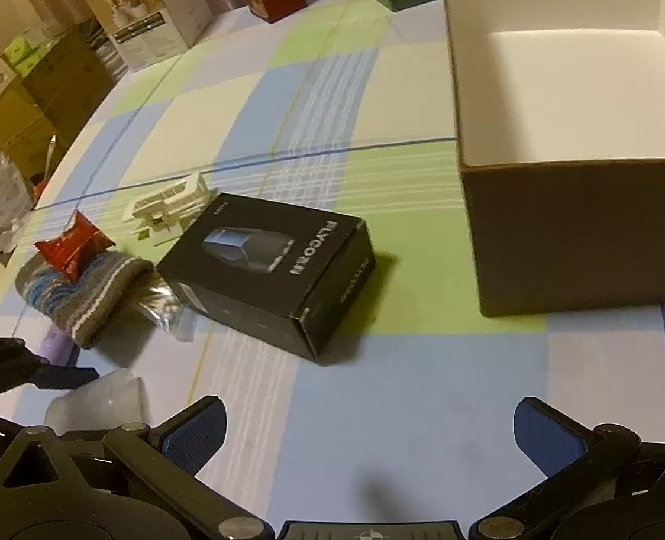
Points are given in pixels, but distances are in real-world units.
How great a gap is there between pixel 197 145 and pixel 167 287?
0.202 m

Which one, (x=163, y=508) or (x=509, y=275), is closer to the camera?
(x=163, y=508)

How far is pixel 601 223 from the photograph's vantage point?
0.532 ft

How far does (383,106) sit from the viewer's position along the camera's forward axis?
1.279ft

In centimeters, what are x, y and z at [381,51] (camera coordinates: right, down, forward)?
(5.0, -24.4, 45.1)

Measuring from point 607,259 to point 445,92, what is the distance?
0.250 metres

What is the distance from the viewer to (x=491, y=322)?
24.2 centimetres

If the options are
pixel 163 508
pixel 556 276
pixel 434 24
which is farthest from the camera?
pixel 434 24

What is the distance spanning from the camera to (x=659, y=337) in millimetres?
197

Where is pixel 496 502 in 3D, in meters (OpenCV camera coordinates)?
(0.079, 0.113, 0.185)

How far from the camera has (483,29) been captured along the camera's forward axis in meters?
0.404

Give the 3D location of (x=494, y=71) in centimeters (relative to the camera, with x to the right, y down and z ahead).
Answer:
(14.7, -18.9, 36.8)

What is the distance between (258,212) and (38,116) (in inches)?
45.84

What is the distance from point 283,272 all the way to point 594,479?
20.3 cm

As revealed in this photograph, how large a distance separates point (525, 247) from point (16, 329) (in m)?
0.498

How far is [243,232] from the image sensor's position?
282 millimetres

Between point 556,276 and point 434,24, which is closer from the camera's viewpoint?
point 556,276

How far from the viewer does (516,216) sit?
169 mm

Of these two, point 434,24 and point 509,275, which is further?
point 434,24

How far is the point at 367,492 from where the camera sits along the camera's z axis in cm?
21.0

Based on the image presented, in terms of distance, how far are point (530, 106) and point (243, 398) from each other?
316 millimetres

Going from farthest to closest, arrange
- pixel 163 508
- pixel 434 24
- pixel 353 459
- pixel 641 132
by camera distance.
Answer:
pixel 434 24 > pixel 641 132 > pixel 353 459 > pixel 163 508

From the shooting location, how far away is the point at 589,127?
297 millimetres
